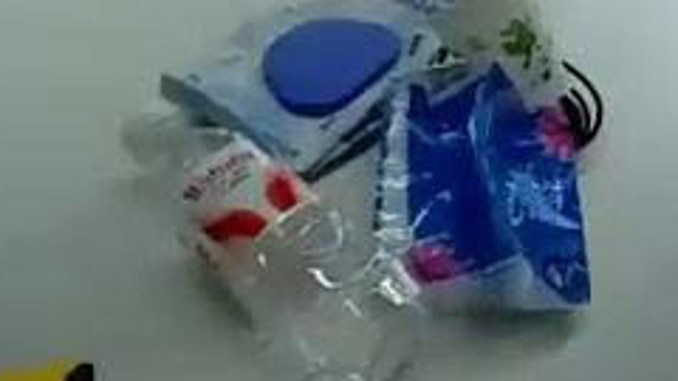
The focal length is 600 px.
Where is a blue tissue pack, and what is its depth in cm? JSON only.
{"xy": [481, 213], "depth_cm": 27.2}
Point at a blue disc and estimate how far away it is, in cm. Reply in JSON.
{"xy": [326, 63], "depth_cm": 38.2}
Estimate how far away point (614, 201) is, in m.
0.352
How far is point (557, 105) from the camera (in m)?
0.354
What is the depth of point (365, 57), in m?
0.396
